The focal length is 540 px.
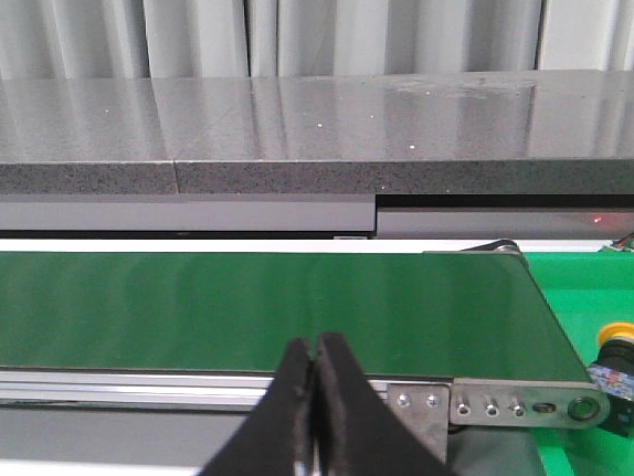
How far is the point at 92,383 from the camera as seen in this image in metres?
0.320

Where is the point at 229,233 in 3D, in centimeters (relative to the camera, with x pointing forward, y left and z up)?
(63.2, 10.3, 0.5)

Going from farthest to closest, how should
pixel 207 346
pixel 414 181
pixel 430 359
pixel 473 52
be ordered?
1. pixel 473 52
2. pixel 414 181
3. pixel 207 346
4. pixel 430 359

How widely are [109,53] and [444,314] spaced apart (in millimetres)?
1057

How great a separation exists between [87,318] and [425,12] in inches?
35.22

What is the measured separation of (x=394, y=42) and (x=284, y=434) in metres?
1.062

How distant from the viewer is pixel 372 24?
3.345ft

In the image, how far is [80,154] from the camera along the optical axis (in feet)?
2.049

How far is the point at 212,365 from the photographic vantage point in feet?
1.029

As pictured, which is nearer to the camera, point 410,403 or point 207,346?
point 410,403

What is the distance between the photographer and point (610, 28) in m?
0.990

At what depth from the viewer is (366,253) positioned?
0.426 meters

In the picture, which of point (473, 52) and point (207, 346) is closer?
point (207, 346)

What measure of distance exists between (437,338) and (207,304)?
15.6 cm

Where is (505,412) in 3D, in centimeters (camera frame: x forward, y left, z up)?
(28.7, -9.9, -9.2)

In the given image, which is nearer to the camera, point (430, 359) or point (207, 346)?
point (430, 359)

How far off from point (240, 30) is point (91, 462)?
90.5 centimetres

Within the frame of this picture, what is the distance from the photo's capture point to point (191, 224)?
0.631 metres

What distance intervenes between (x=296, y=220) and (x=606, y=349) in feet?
1.122

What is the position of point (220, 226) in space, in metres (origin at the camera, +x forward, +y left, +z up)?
(0.628, 0.112, 0.013)

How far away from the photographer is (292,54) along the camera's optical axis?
3.516 ft

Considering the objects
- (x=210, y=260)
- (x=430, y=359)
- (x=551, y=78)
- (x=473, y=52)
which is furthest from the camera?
(x=473, y=52)

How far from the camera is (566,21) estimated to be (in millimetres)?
1004
